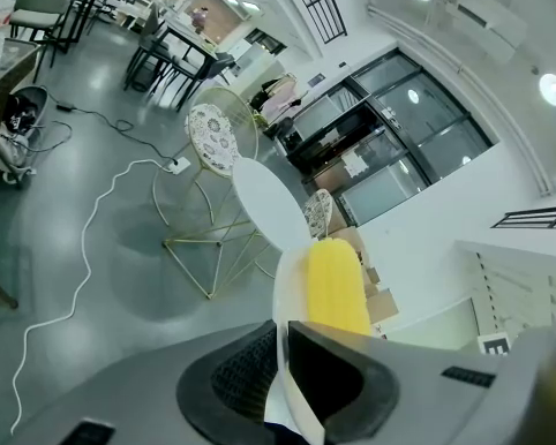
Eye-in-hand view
Question: i need the depth for the surface at [284, 102]
Measure in m. No need to be exact.
Answer: about 4.0 metres

Question: Quick one: how much further out is the surface at [287, 164] than the surface at [435, 232], in m? No need to be exact.
Answer: about 1.6 metres

Question: How far away from the viewer does the surface at [402, 333] sit, in m? No need to be exact.
Answer: about 2.9 metres

Question: Depth ordering question: the corn at [335, 287] in front of the surface at [137, 264] relative to the camera? (Y/N)
Answer: Y

Question: At what distance from the camera does the surface at [353, 204] appear, in m? No need to be exact.
Answer: about 3.9 metres

Question: What distance is there between the corn at [335, 287] and the surface at [353, 204], in m? No need to be exact.
Answer: about 4.2 metres

Question: In the actual world, the surface at [435, 232] is how far from the surface at [284, 102], in m? No need to be exact.
Answer: about 4.6 metres

